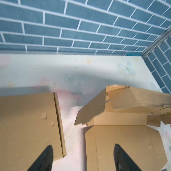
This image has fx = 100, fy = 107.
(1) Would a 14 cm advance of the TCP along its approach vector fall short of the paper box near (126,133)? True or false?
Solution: True.
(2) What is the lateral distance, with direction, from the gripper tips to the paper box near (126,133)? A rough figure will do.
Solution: 18 cm right.
